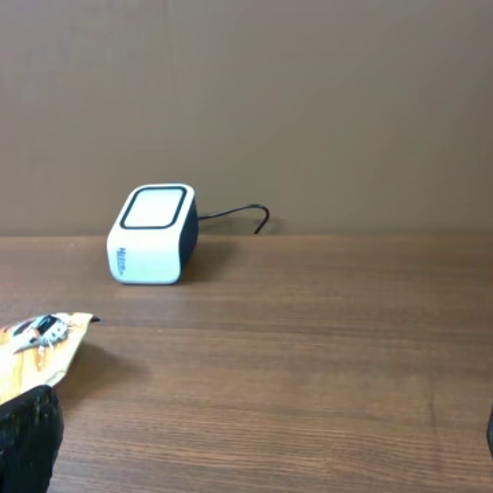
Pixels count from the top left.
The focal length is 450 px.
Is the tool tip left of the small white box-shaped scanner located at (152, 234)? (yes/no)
No.
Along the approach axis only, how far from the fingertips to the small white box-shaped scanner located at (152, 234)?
That'd be 15.7 in.
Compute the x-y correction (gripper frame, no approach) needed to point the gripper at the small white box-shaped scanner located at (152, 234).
You'd move 5.7 in left and 5.2 in down.
